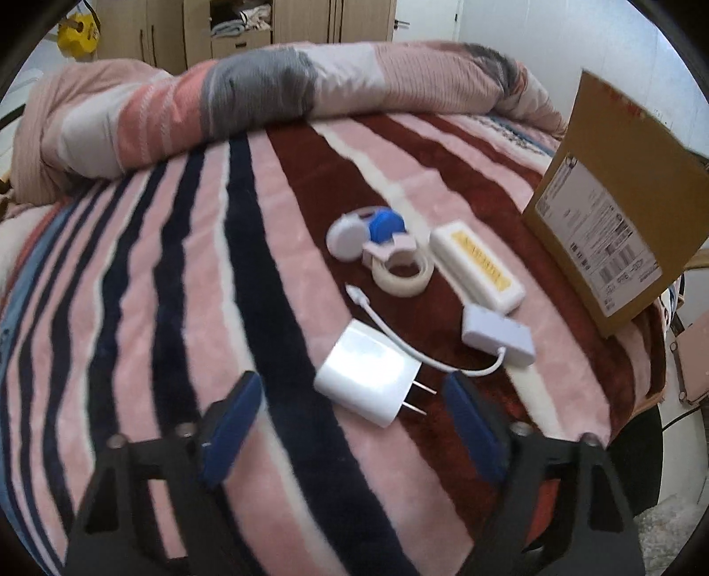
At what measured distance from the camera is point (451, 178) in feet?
0.884

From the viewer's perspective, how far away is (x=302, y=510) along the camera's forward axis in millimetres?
102

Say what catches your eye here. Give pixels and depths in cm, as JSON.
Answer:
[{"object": "white charger", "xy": [370, 383], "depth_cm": 12.3}, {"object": "adapter", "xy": [496, 335], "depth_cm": 14.6}, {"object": "tape roll", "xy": [401, 270], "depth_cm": 18.8}, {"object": "striped blanket", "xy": [177, 266], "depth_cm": 18.5}, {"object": "yellow-labelled white case", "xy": [477, 268], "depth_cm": 17.8}]

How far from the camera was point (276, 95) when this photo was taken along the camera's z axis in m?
0.332

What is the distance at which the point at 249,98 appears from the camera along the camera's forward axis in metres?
0.320

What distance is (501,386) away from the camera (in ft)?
0.475

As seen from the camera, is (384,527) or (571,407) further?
(571,407)

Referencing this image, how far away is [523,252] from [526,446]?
19.9cm

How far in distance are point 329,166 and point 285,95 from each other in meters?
0.216

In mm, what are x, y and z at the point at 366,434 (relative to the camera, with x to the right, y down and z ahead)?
(6, 69, 128)

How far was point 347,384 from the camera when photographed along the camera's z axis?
123 millimetres

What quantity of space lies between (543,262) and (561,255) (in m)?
0.021

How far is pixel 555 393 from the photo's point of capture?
0.460 ft

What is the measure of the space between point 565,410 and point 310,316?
187 mm

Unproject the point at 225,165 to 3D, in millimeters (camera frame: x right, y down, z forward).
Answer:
(-171, -179, 301)

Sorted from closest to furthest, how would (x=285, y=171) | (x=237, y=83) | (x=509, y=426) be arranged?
(x=509, y=426), (x=285, y=171), (x=237, y=83)

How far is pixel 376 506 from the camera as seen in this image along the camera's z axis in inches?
4.16

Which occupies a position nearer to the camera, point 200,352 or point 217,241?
point 200,352
